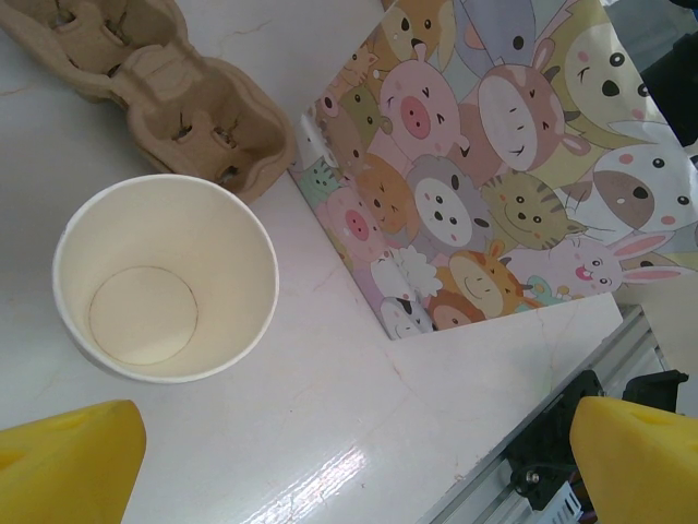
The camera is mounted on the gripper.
tool tip to the cup located at column 166, row 268: 21.3 cm
